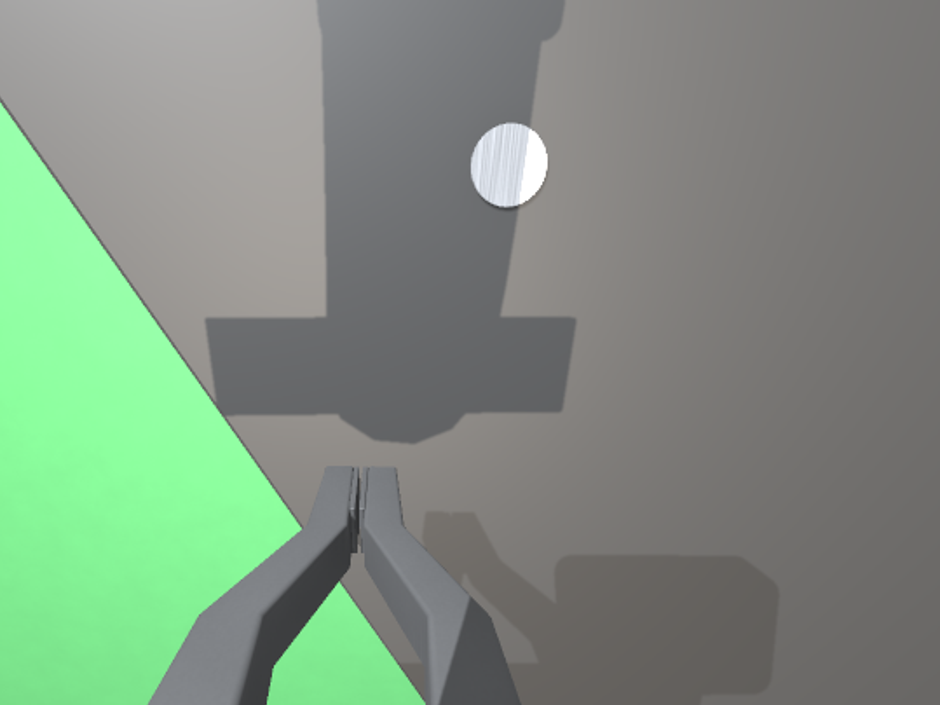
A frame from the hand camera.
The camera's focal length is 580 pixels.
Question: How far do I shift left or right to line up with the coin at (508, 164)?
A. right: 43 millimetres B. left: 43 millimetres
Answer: A

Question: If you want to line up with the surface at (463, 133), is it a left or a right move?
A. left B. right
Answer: B

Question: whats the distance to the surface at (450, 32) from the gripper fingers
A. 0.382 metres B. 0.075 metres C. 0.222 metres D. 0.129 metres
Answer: D

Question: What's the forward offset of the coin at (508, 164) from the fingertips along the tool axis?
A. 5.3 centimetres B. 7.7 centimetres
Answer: B

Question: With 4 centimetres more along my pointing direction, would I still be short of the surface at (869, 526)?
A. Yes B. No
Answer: A

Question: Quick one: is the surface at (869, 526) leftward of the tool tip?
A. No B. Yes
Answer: A

